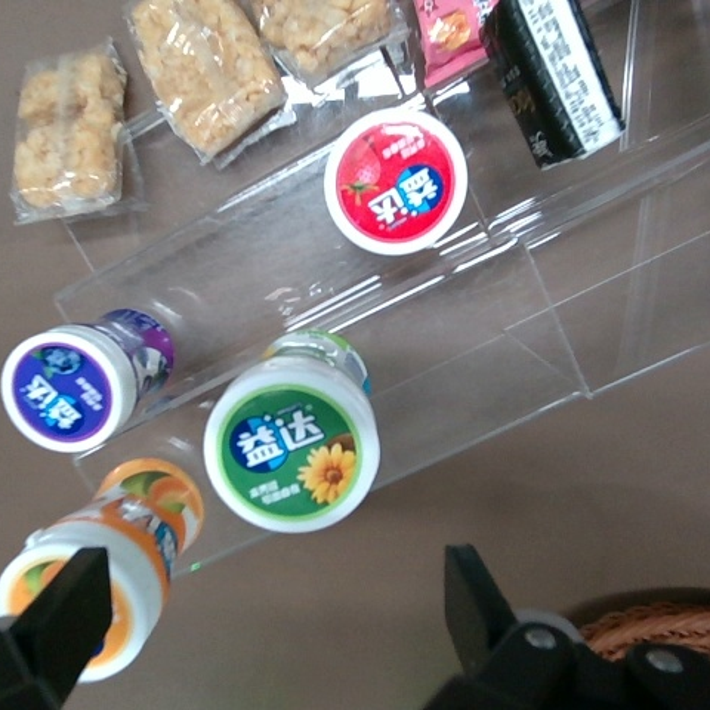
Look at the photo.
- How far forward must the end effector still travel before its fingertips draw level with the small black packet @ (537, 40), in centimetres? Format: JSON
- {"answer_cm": 9.5}
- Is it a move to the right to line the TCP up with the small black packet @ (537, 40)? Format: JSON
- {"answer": true}
